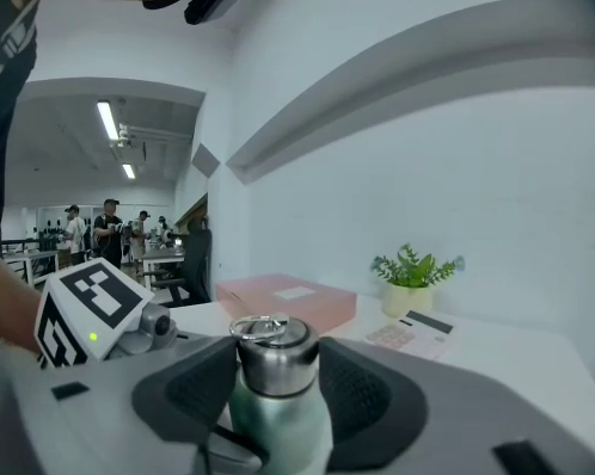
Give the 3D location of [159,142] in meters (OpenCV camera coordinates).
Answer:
(-2.646, -1.931, 2.730)

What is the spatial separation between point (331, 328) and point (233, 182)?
1182 mm

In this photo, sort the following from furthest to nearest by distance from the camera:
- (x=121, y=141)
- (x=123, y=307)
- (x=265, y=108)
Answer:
(x=121, y=141), (x=265, y=108), (x=123, y=307)

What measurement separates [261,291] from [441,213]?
506 mm

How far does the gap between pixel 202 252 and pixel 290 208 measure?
2.801 ft

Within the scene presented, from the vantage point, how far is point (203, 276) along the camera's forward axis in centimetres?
132.2

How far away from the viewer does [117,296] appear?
92 millimetres

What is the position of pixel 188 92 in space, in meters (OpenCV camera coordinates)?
(-0.842, -1.201, 1.083)

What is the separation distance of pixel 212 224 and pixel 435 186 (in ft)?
4.460

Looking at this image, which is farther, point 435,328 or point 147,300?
point 435,328

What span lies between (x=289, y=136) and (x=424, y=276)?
2.778ft

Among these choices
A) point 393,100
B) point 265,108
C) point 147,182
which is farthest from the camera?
point 147,182

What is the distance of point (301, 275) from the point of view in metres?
0.827

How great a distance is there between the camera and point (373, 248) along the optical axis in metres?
0.570

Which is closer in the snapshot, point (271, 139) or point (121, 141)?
point (271, 139)

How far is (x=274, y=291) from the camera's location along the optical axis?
1.337 ft

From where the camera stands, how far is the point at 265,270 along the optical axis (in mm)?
1063

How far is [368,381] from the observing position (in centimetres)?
6.4

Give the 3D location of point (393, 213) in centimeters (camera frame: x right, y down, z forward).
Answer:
(29.1, -7.5, 52.0)

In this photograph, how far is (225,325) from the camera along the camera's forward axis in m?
0.346

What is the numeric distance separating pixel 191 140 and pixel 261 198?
9.526 ft

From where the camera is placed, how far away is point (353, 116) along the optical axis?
605 millimetres
